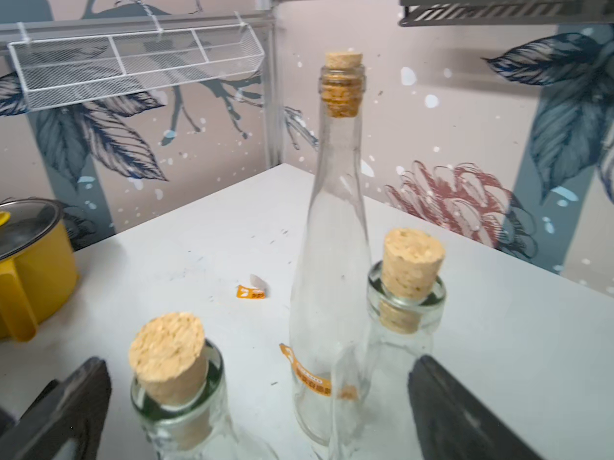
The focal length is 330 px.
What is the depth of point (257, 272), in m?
0.536
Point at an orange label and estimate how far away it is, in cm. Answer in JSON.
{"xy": [318, 385], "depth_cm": 27.8}
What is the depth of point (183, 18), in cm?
65.0
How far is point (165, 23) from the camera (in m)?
0.630
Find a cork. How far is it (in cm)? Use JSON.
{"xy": [166, 358], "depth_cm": 9.5}
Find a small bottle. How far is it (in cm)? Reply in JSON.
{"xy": [195, 441], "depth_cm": 10.1}
